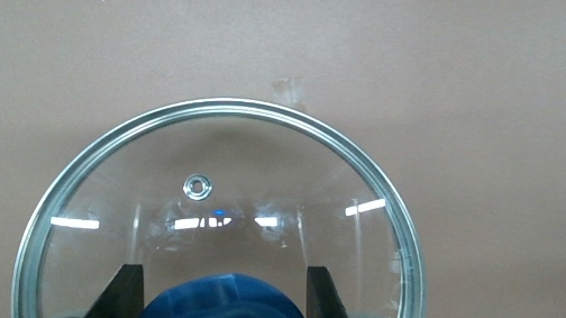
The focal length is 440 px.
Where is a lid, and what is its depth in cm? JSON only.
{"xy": [204, 188], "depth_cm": 32.4}
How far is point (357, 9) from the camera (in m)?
0.331
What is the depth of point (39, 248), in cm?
18.0
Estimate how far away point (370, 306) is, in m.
0.324
